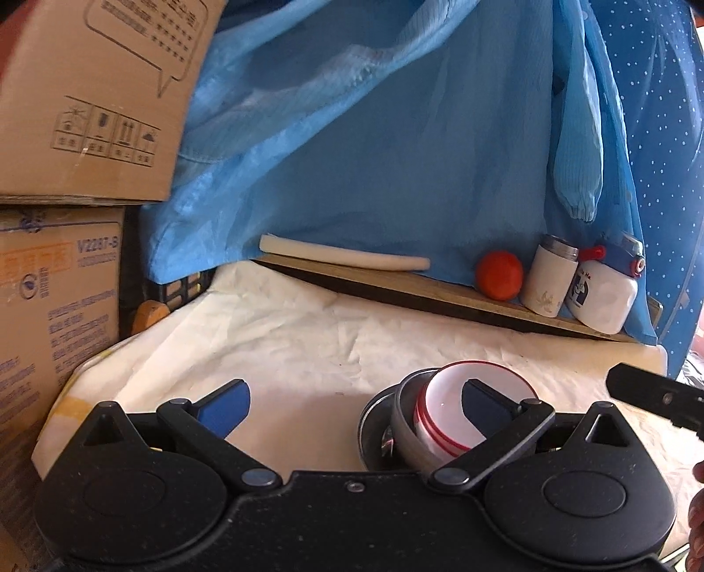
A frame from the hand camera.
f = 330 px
Give me the range from the camera to the crumpled white paper-covered bench at 307,334.
a) 37.8cm
b) 11.0cm
c) 20.4cm
a
camera to point 167,67 distance pls
a) 23.2cm
b) 34.8cm
c) 15.4cm
d) 52.2cm
c
What's the distance to the red-rimmed white bowl at 448,396 from the camera position?
a) 15.4cm
b) 32.2cm
c) 22.2cm
c
camera to the dark metal plates at 374,422 longer than camera to point 306,338?
a) No
b) Yes
a
How much is the distance from the crumpled white paper-covered bench at 307,334 to the red-rimmed white bowl at 448,396?
a) 20.0cm
b) 12.0cm
a
Give the 3D distance separating point 563,323 and the dark metal plates at 374,422.
a) 53.3cm
b) 24.2cm
c) 36.0cm
c
